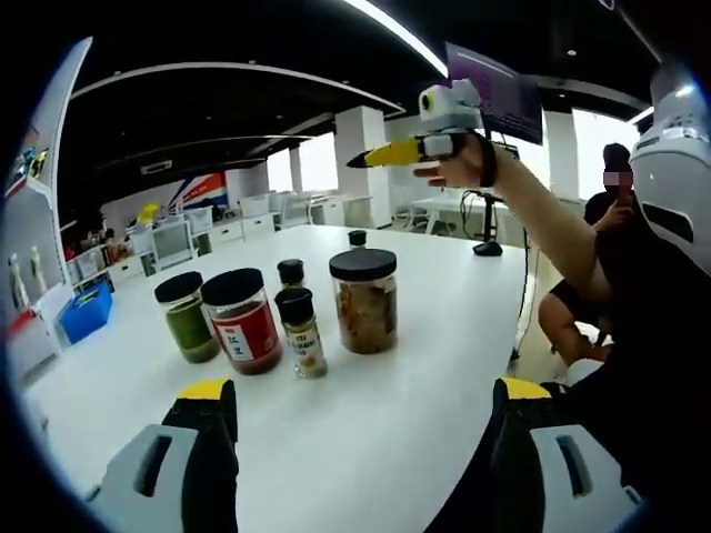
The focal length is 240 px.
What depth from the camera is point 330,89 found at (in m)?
3.02

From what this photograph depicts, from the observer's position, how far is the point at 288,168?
5.66 metres

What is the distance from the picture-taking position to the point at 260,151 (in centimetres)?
571.5

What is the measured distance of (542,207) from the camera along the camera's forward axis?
0.25 meters

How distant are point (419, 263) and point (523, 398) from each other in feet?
1.81

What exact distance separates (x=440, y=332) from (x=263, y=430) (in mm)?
273

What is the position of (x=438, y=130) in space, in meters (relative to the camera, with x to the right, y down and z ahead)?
(0.096, -0.181, 0.253)

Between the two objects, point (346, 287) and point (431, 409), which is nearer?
point (431, 409)

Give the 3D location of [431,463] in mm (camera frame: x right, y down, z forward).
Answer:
(59, 168, 147)

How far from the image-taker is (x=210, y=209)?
1955 mm

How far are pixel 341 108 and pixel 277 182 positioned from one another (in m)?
2.95

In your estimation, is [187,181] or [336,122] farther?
[187,181]

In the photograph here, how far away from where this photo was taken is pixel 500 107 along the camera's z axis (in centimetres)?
67.6

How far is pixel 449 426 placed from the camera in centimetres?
18.2

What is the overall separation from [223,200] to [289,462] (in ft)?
24.28

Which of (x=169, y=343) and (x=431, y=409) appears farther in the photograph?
(x=169, y=343)

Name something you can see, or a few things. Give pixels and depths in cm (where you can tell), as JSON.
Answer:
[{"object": "small spice bottle", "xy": [299, 335], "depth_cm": 24.1}, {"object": "red jar", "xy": [243, 322], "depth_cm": 24.0}, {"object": "brown jar", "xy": [364, 302], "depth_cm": 27.6}, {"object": "person", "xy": [606, 222]}, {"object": "monitor", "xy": [494, 96], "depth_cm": 65.0}, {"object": "white table", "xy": [389, 423], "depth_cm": 19.7}]

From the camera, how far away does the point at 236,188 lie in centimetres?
593.8
